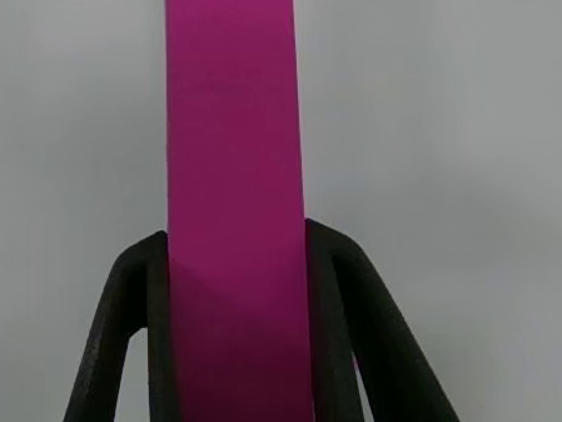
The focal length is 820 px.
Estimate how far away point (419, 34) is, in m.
0.20
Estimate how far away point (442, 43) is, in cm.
19.6
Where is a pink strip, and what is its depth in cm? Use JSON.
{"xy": [240, 296], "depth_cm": 12.4}
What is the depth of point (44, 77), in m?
0.19
